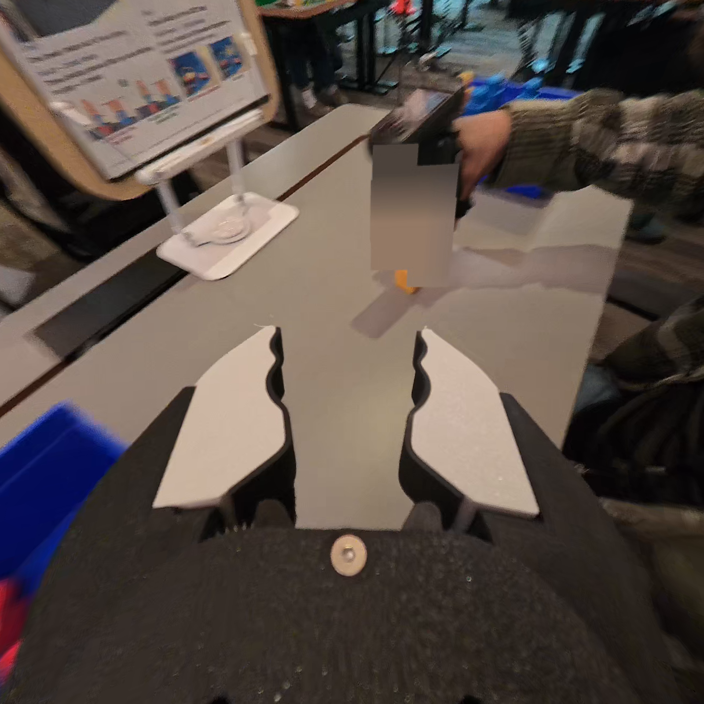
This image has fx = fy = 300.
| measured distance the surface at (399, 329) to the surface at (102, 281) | 503 mm |
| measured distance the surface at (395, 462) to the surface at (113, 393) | 366 mm |
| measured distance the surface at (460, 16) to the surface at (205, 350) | 5616 mm |
